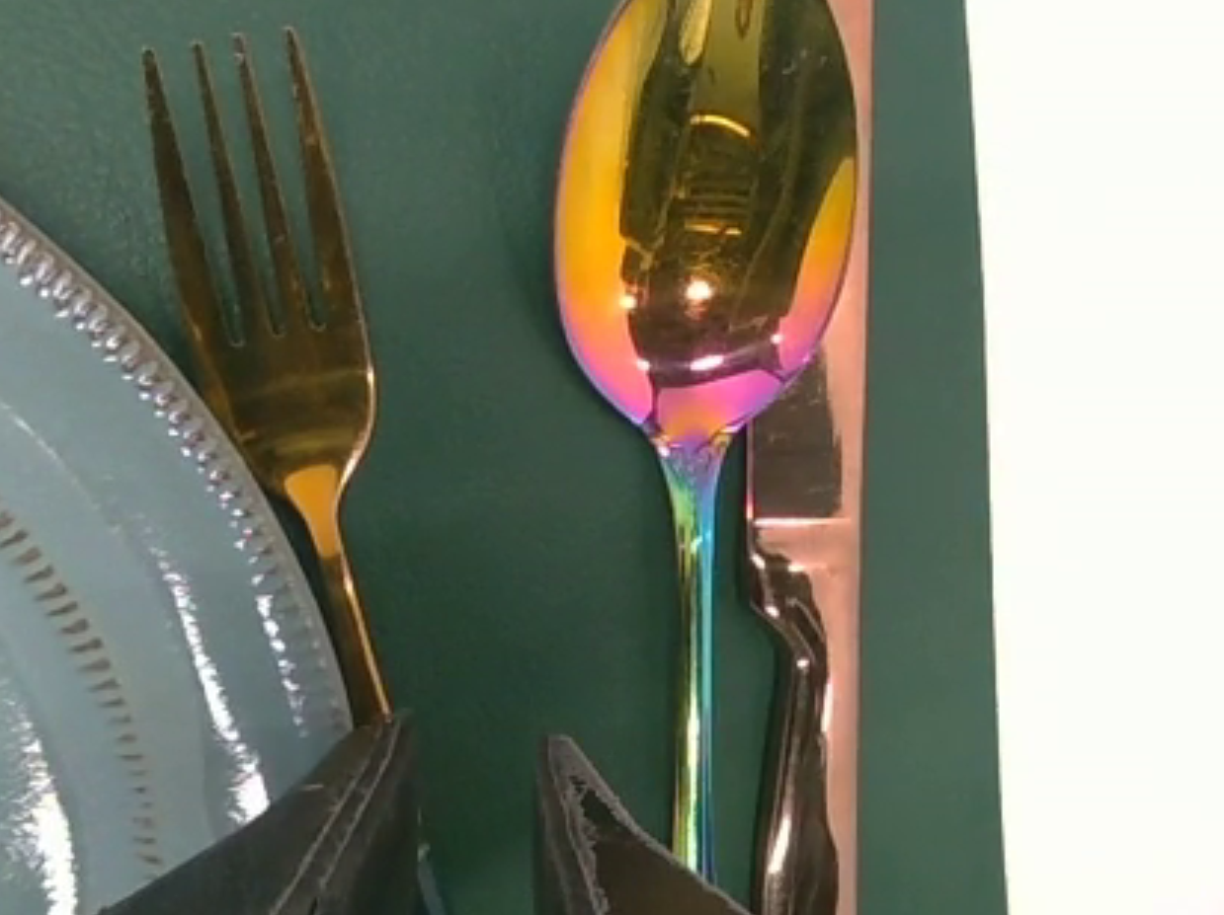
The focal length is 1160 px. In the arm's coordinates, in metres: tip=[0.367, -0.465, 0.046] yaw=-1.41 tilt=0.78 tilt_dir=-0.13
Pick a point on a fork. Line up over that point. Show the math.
Fork: at (288, 377)
Where the gripper would land: (425, 707)
Offset right in the image ≈ -0.020 m
Offset up in the image ≈ 0.048 m
Image right, in the arm's axes = (cos(yaw), sin(yaw)) = (cos(-1.41), sin(-1.41)) = (0.160, -0.987)
Image up, in the arm's axes = (-sin(yaw), cos(yaw)) = (0.987, 0.160)
Move = offset right · image right + offset up · image up = -0.020 · (0.160, -0.987) + 0.048 · (0.987, 0.160) = (0.044, 0.027) m
Goal = tip + move = (0.367, -0.465) + (0.044, 0.027) = (0.411, -0.438) m
Length of the move = √(0.044² + 0.027²) = 0.052 m
Already lined up (within 0.02 m)? 0.052 ≥ 0.02, so no
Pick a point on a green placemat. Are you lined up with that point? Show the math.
Green placemat: at (511, 546)
Where the gripper would land: (425, 707)
Offset right in the image ≈ 0.013 m
Offset up in the image ≈ 0.024 m
Image right, in the arm's axes = (cos(yaw), sin(yaw)) = (cos(-1.41), sin(-1.41)) = (0.160, -0.987)
Image up, in the arm's axes = (-sin(yaw), cos(yaw)) = (0.987, 0.160)
Move = offset right · image right + offset up · image up = 0.013 · (0.160, -0.987) + 0.024 · (0.987, 0.160) = (0.026, -0.009) m
Goal = tip + move = (0.367, -0.465) + (0.026, -0.009) = (0.393, -0.474) m
Length of the move = √(0.026² + (-0.009)²) = 0.028 m
Lined up (within 0.02 m)? 0.028 ≥ 0.02, so no
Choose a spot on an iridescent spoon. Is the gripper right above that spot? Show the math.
Iridescent spoon: at (709, 155)
Where the gripper would land: (425, 707)
Offset right in the image ≈ 0.029 m
Offset up in the image ≈ 0.074 m
Image right, in the arm's axes = (cos(yaw), sin(yaw)) = (cos(-1.41), sin(-1.41)) = (0.160, -0.987)
Image up, in the arm's axes = (-sin(yaw), cos(yaw)) = (0.987, 0.160)
Move = offset right · image right + offset up · image up = 0.029 · (0.160, -0.987) + 0.074 · (0.987, 0.160) = (0.078, -0.017) m
Goal = tip + move = (0.367, -0.465) + (0.078, -0.017) = (0.445, -0.482) m
Length of the move = √(0.078² + (-0.017)²) = 0.080 m
Lined up (within 0.02 m)? 0.080 ≥ 0.02, so no
